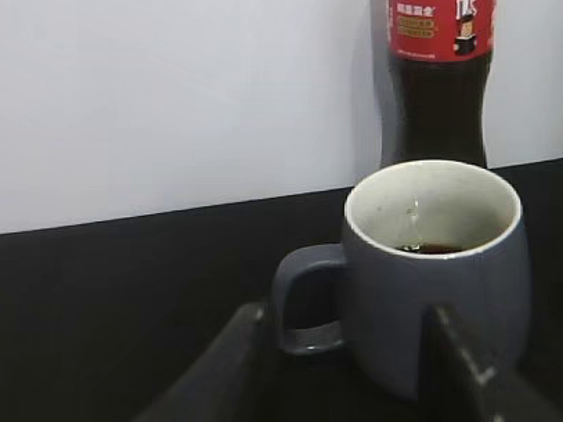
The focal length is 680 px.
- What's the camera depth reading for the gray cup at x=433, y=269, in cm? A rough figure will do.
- 27 centimetres
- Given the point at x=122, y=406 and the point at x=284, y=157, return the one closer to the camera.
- the point at x=122, y=406
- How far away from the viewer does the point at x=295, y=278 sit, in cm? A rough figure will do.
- 31 centimetres
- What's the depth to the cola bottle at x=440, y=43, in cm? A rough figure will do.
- 37 centimetres
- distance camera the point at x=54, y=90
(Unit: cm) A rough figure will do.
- 44 centimetres
